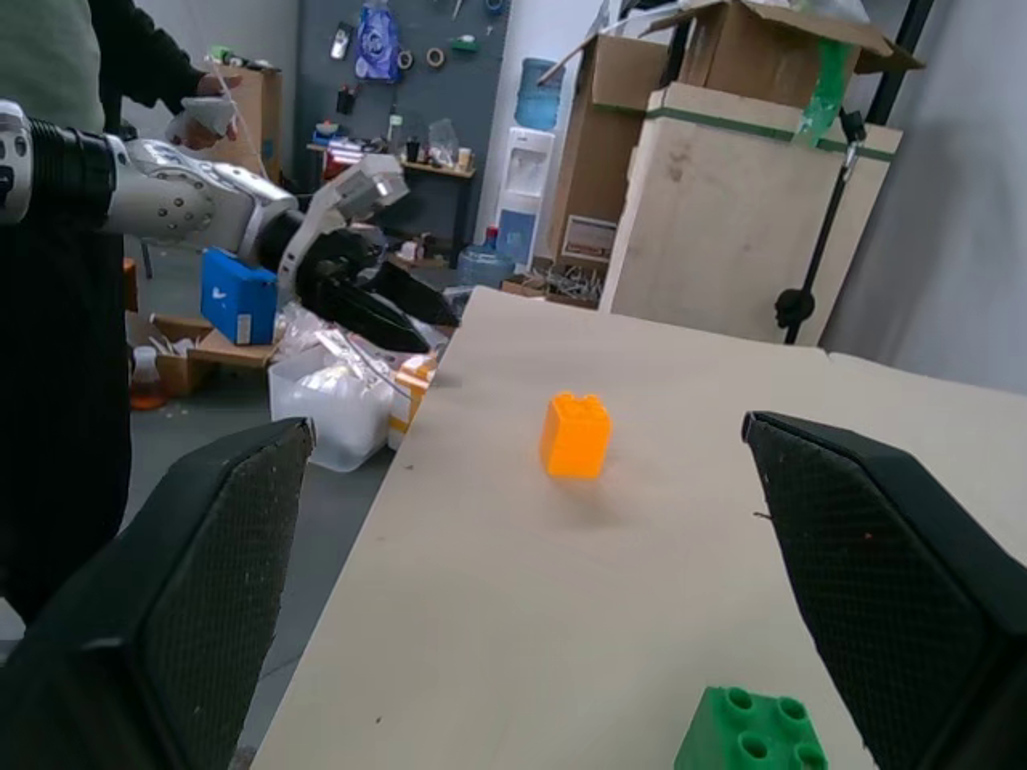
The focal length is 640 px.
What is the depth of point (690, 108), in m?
1.121
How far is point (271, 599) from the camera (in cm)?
8.3
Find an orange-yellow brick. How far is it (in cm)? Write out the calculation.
Position in the image: (575, 433)
Opposite edges: (573, 477), (578, 399)
Size in the image = √((578 - 573)² + (477 - 399)²) = 78 px
True size ≈ 4.8 cm
Distance from the camera = focal length × true size / size in the image = 640 × 4.8 / 78 = 39.4 cm
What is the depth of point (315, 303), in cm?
42.6
